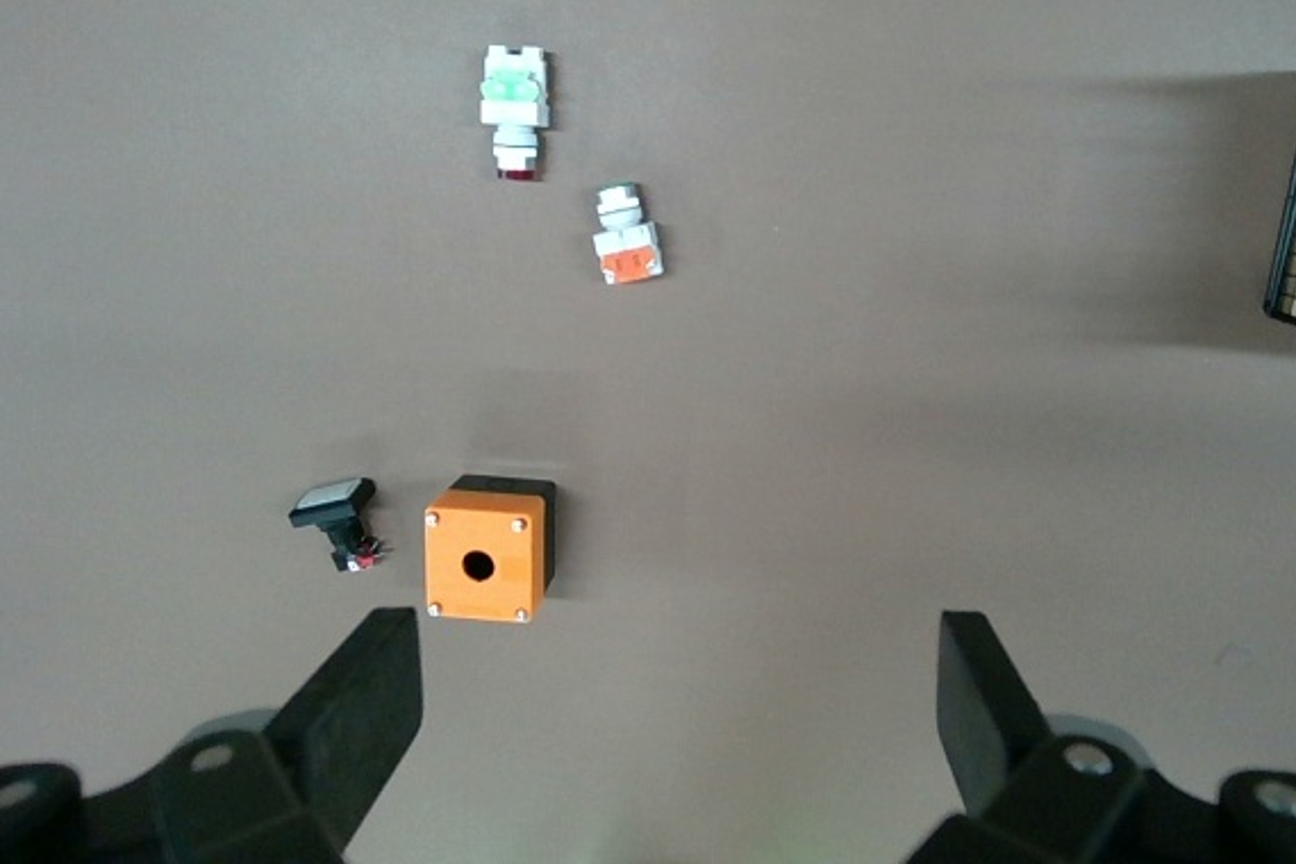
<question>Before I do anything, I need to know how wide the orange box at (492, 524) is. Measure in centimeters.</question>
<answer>8.3 centimeters.</answer>
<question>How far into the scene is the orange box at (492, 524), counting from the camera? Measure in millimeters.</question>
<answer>574 millimeters.</answer>
